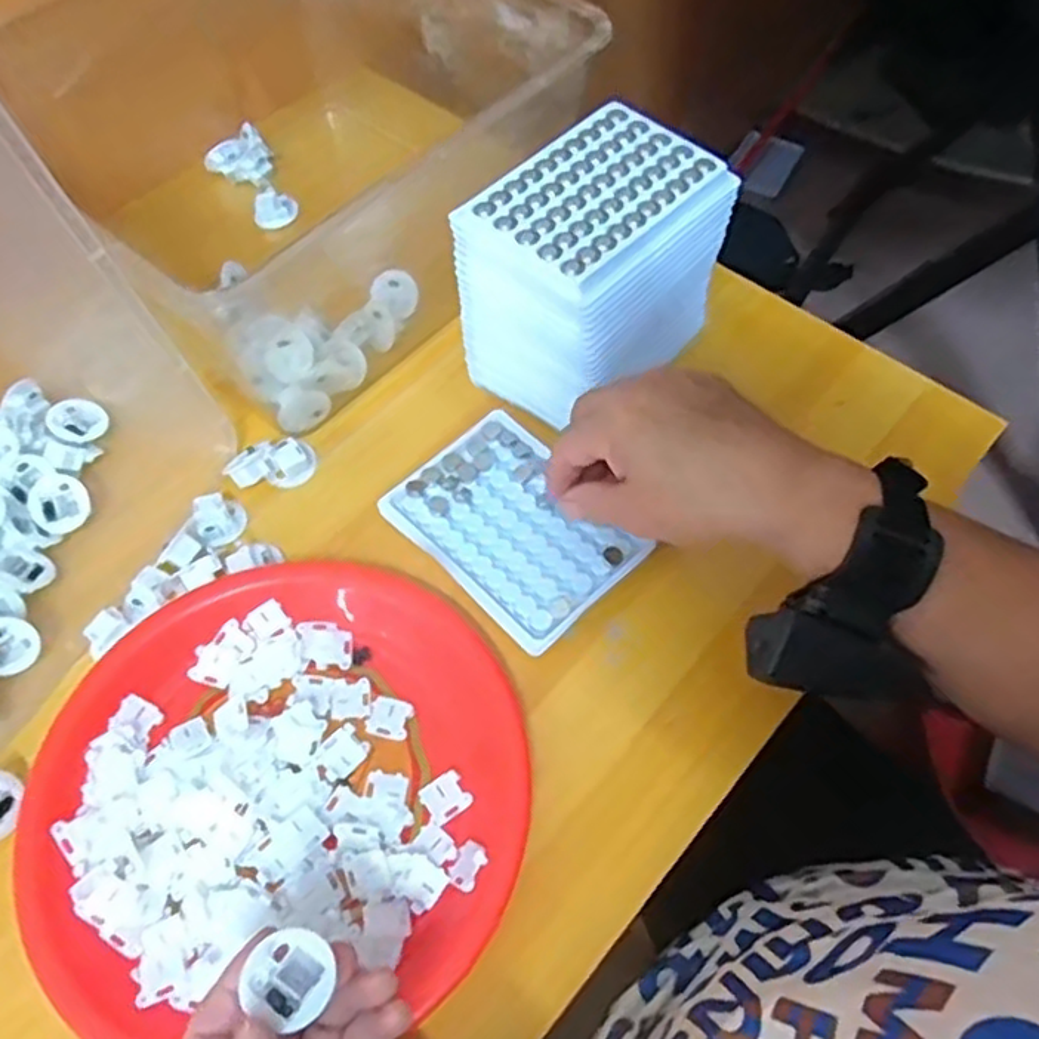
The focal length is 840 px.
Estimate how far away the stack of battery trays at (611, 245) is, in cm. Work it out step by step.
Edges: (466, 369), (737, 175)
Actual size ≈ 19.1 cm
Size in pixels = √((737 − 466)² + (369 − 175)²) = 333 px
Depth = focal length × actual size / size in pixels = 840 × 19.1 / 333 = 48.2 cm
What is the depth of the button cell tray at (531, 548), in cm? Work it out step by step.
Edges: (439, 452), (596, 603)
Actual size ≈ 12.3 cm
Size in pixels = √((596 − 439)² + (603 − 452)²) = 218 px
Depth = focal length × actual size / size in pixels = 840 × 12.3 / 218 = 47.4 cm
